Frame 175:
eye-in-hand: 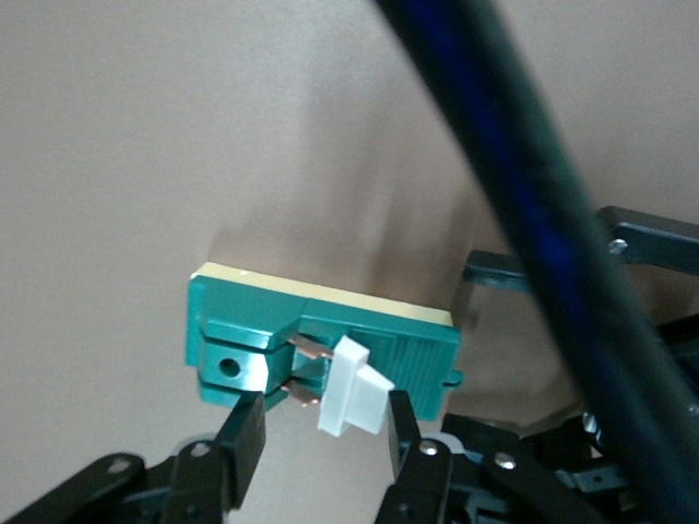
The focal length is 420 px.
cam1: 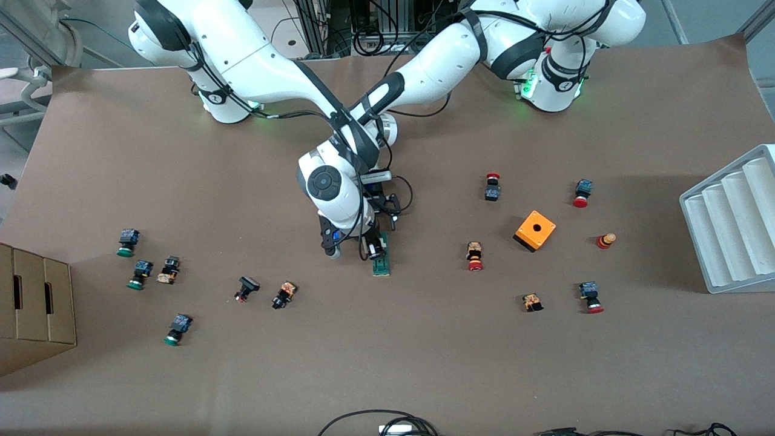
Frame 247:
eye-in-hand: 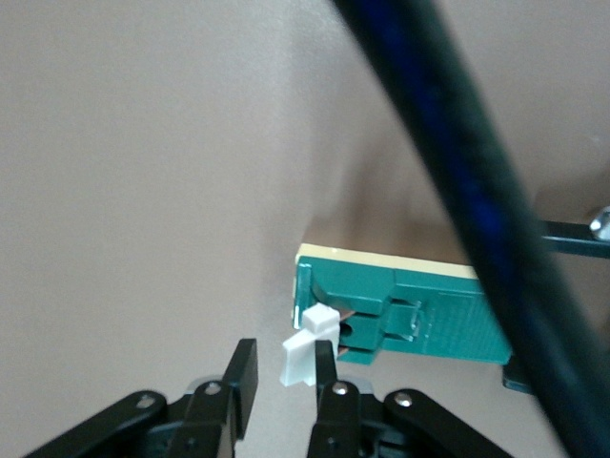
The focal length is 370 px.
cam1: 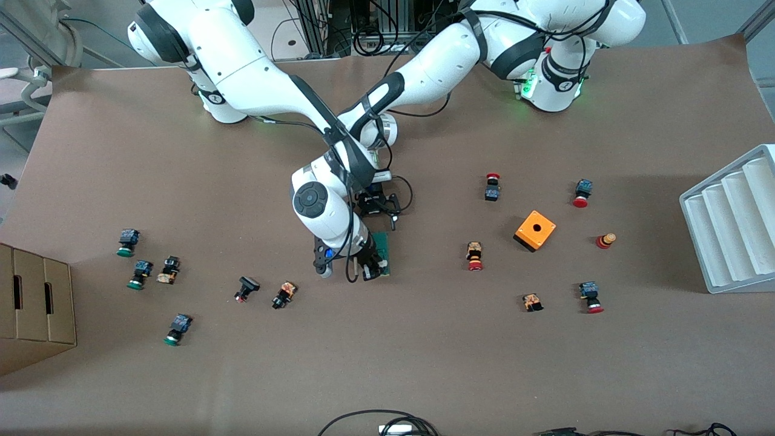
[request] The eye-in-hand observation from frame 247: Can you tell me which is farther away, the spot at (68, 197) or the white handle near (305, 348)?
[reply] It's the spot at (68, 197).
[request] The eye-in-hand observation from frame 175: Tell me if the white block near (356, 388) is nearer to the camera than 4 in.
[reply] no
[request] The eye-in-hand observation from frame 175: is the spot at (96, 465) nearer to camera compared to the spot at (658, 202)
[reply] yes
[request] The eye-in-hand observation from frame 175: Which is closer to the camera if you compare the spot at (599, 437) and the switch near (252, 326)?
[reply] The switch near (252, 326), I think.
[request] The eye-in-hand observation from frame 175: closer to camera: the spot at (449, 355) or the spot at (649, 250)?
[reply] It looks like the spot at (649, 250) is nearer.
